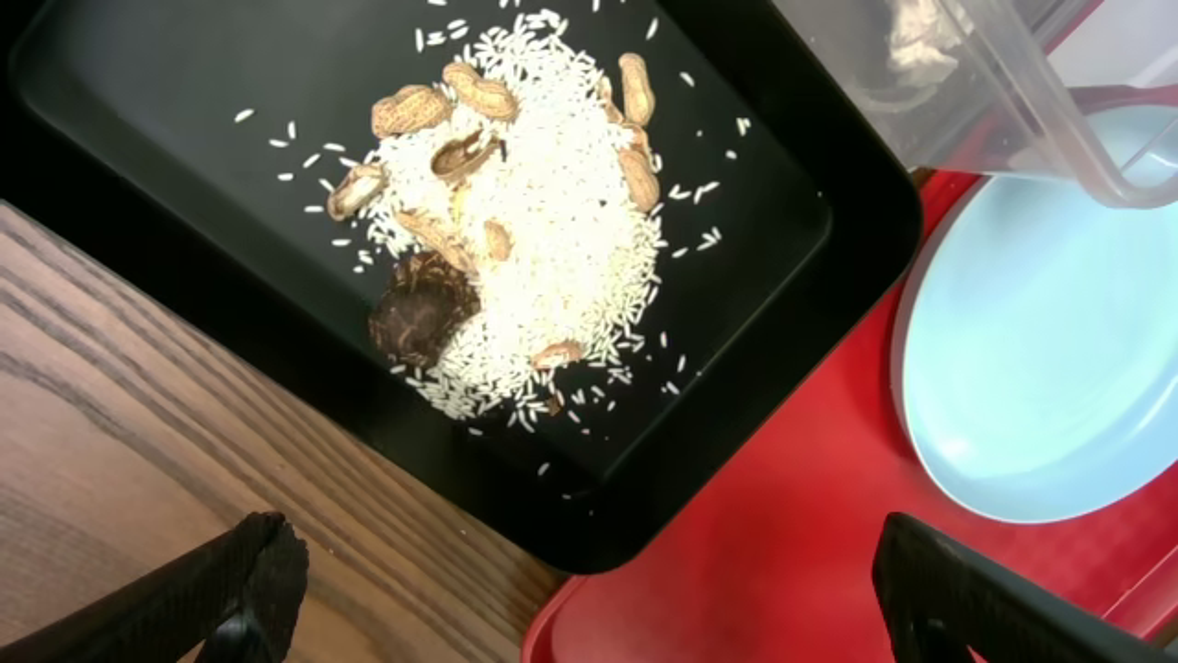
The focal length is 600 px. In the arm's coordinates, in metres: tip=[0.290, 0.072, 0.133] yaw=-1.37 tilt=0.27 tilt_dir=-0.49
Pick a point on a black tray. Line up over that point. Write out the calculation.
Black tray: at (168, 111)
Spot straight below the gripper: (524, 331)
Error right in the picture ≈ -0.115 m
Error up in the picture ≈ 0.076 m
Picture right, in the arm's axes = (cos(yaw), sin(yaw)) = (cos(-1.37), sin(-1.37)) = (0.199, -0.980)
Picture up, in the arm's axes = (-sin(yaw), cos(yaw)) = (0.980, 0.199)
Move = error right · picture right + error up · picture up = -0.115 · (0.199, -0.980) + 0.076 · (0.980, 0.199) = (0.052, 0.128) m
New position = tip + move = (0.290, 0.072) + (0.052, 0.128) = (0.342, 0.200) m
Distance to move = √(0.052² + 0.128²) = 0.138 m
Lined up to begin with (within 0.02 m)? 0.138 ≥ 0.02, so no
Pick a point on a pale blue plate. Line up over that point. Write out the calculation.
Pale blue plate: at (1068, 350)
Spot straight below the gripper: (524, 331)
Error right in the picture ≈ 0.255 m
Error up in the picture ≈ -0.018 m
Picture right, in the arm's axes = (cos(yaw), sin(yaw)) = (cos(-1.37), sin(-1.37)) = (0.199, -0.980)
Picture up, in the arm's axes = (-sin(yaw), cos(yaw)) = (0.980, 0.199)
Move = error right · picture right + error up · picture up = 0.255 · (0.199, -0.980) + (-0.018) · (0.980, 0.199) = (0.033, -0.253) m
New position = tip + move = (0.290, 0.072) + (0.033, -0.253) = (0.323, -0.181) m
Distance to move = √(0.033² + (-0.253)²) = 0.255 m
Lined up to begin with (within 0.02 m)? 0.255 ≥ 0.02, so no
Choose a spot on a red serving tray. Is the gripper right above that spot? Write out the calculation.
Red serving tray: at (792, 555)
Spot straight below the gripper: (524, 331)
Error right in the picture ≈ 0.126 m
Error up in the picture ≈ -0.117 m
Picture right, in the arm's axes = (cos(yaw), sin(yaw)) = (cos(-1.37), sin(-1.37)) = (0.199, -0.980)
Picture up, in the arm's axes = (-sin(yaw), cos(yaw)) = (0.980, 0.199)
Move = error right · picture right + error up · picture up = 0.126 · (0.199, -0.980) + (-0.117) · (0.980, 0.199) = (-0.090, -0.147) m
New position = tip + move = (0.290, 0.072) + (-0.090, -0.147) = (0.200, -0.075) m
Distance to move = √((-0.090)² + (-0.147)²) = 0.172 m
Lined up (within 0.02 m)? 0.172 ≥ 0.02, so no
